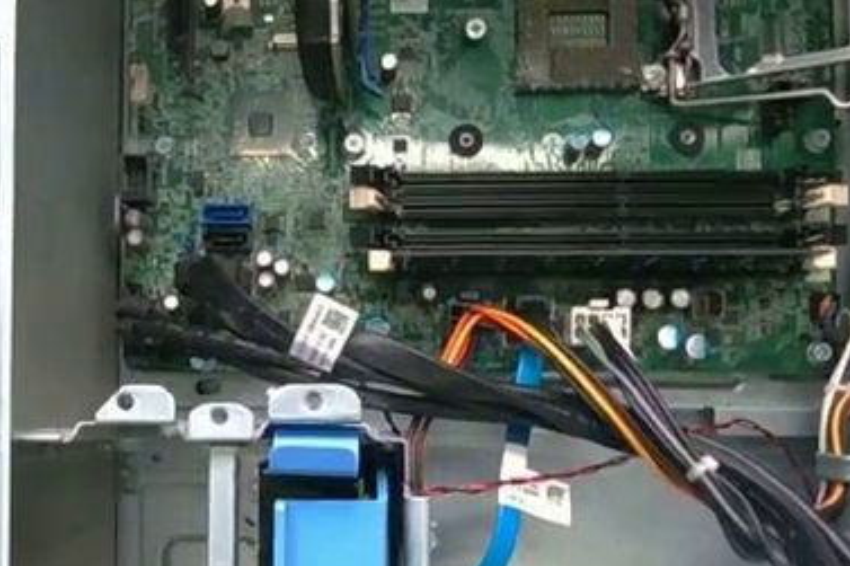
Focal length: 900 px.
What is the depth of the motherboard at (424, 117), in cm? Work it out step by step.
Actual span ≈ 24.2 cm
Endpoints: (127, 117), (835, 117)
Span in pixels = 835 - 127 = 708 px
Distance = focal length * actual span / span in pixels = 900 * 24.2 / 708 = 30.8 cm
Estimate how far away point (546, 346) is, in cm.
26.1
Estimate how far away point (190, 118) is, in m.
0.31
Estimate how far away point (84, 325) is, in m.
0.27
